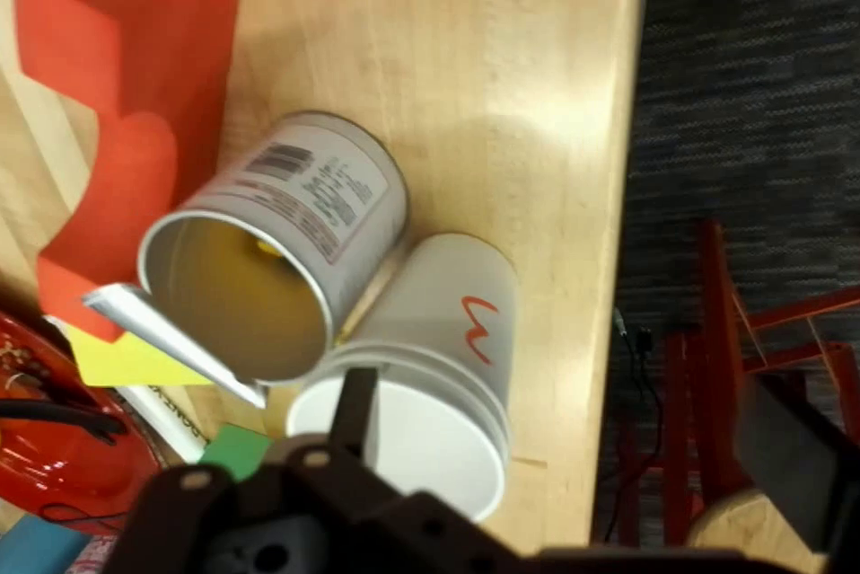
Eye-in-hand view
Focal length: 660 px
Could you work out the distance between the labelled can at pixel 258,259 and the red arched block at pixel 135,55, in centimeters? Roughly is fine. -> Roughly 10 centimeters
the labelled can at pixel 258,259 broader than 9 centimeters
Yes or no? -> No
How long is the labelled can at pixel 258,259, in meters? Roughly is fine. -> Roughly 0.11 meters
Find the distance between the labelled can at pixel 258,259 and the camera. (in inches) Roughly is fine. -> Roughly 11 inches
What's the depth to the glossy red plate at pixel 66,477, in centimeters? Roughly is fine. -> Roughly 53 centimeters
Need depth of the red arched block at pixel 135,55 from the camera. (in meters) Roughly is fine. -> Roughly 0.21 meters
